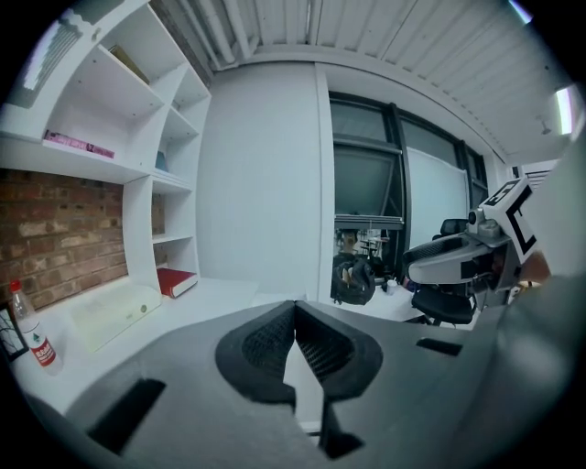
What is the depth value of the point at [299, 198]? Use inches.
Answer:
~37.6 inches
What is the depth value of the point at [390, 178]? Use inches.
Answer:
~53.4 inches
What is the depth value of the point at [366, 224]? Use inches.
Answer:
~49.4 inches
